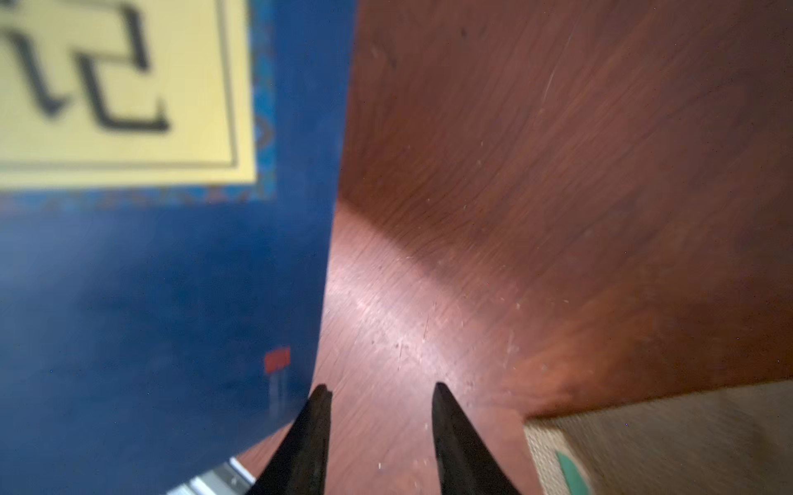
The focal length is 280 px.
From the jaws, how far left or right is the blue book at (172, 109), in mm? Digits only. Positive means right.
-35

